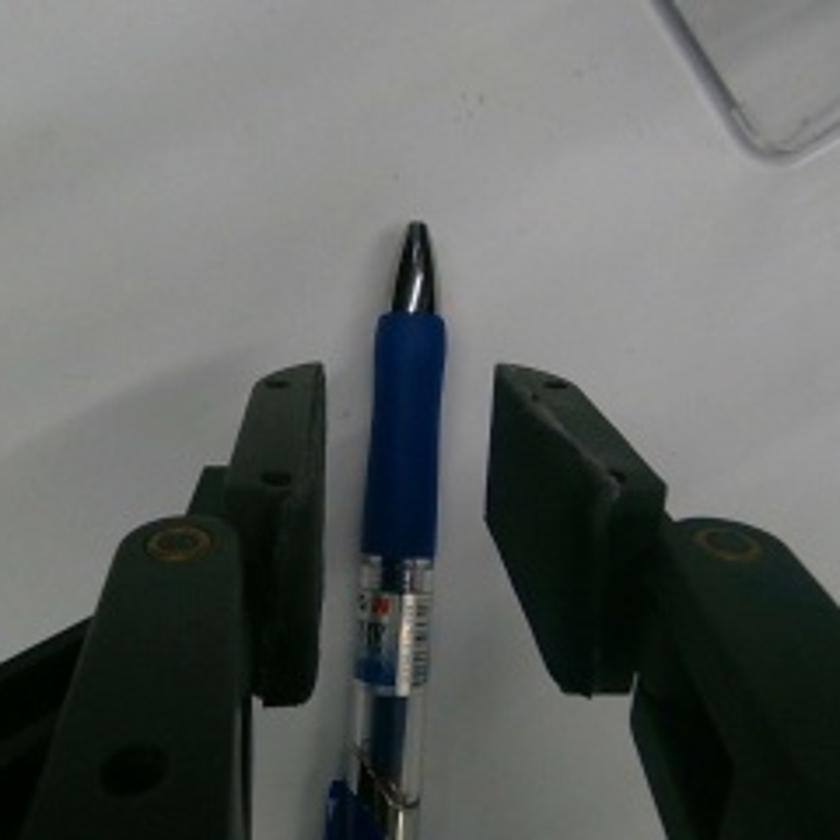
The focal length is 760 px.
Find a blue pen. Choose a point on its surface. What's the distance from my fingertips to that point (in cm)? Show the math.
Where the fingertips would meet: pixel (422, 470), depth ~ 11.4 cm
Blue pen: pixel (376, 796), depth ~ 10.3 cm
Forward = object depth - fingertip depth = 10.3 - 11.4 = -1.1 cm
Right of the fingertips ~ -0.7 cm
Down from the fingertips ~ 4.4 cm
Distance = sqrt(forward**2 + right**2 + down**2) = sqrt((-1.1)**2 + (-0.7)**2 + 4.4**2) = 4.6 cm
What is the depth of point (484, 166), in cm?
13.2
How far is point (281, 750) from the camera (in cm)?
12.0
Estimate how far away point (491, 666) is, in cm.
12.4
